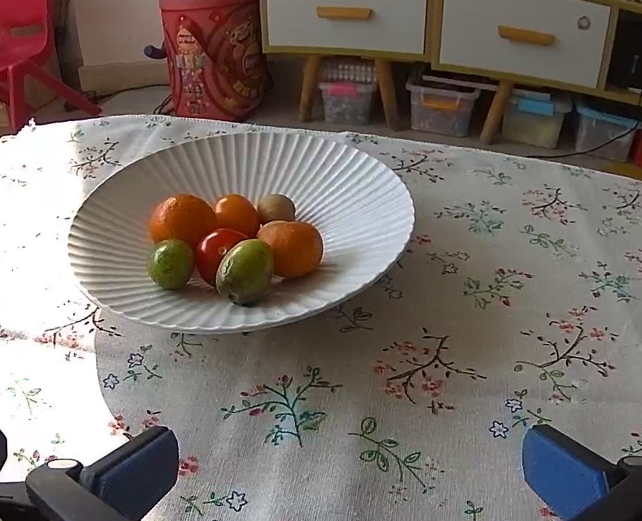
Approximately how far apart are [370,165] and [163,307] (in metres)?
0.17

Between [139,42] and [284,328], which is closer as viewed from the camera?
[284,328]

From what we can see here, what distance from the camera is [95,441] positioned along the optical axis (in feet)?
0.74

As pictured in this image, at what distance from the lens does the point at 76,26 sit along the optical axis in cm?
151.3

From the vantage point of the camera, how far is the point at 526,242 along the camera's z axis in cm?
35.1

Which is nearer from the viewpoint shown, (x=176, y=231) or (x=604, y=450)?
(x=604, y=450)

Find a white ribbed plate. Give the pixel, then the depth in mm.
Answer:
(354, 192), 343 mm

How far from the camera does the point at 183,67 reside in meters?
1.22

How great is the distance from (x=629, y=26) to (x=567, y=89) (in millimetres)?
213

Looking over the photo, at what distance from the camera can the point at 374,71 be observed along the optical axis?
46.06 inches

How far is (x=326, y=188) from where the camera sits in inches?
13.97

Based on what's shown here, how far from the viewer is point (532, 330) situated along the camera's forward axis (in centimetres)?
28.0

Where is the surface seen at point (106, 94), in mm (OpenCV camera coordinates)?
(-676, -530, 1536)

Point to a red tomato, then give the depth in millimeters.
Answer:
[220, 249], 281 millimeters

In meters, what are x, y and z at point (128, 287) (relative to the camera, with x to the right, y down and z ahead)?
(-0.103, 0.013, 0.272)

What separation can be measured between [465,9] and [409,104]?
290 mm

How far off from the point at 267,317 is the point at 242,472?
0.07 metres

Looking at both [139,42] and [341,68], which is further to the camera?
[139,42]

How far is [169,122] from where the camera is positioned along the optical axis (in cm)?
48.6
